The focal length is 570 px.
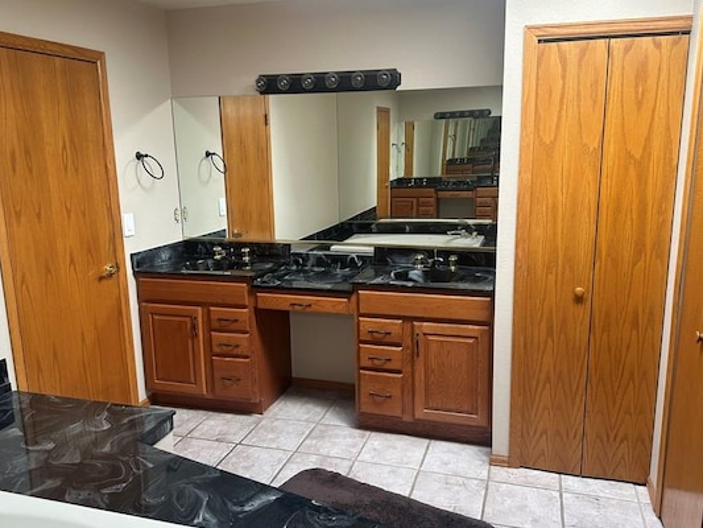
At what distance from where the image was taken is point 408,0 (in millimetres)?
3161

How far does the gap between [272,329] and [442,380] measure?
1.15 m

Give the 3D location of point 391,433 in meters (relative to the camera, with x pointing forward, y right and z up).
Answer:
(3.18, 0.22, -0.96)

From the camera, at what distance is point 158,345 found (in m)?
3.46

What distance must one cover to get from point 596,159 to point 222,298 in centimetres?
211

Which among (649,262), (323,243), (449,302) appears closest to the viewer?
(649,262)

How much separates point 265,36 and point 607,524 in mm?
3127

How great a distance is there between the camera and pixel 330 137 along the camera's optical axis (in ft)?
11.7

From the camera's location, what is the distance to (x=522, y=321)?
2.63 m

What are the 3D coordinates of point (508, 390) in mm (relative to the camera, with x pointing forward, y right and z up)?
(2723, 760, -610)

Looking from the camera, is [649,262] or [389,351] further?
[389,351]

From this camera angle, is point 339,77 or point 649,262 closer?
point 649,262

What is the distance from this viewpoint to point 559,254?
8.28 ft

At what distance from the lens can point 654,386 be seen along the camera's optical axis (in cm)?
252

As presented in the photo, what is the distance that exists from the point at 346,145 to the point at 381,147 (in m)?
0.24

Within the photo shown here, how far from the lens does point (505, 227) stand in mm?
2582

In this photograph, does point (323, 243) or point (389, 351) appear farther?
point (323, 243)

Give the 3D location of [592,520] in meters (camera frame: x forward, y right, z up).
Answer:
(2.38, 1.03, -1.09)

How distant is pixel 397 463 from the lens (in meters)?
2.87

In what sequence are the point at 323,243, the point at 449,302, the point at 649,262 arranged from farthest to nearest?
the point at 323,243 > the point at 449,302 > the point at 649,262

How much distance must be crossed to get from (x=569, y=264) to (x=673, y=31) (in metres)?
1.02

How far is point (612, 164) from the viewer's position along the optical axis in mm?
2403

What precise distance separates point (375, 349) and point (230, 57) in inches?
78.8
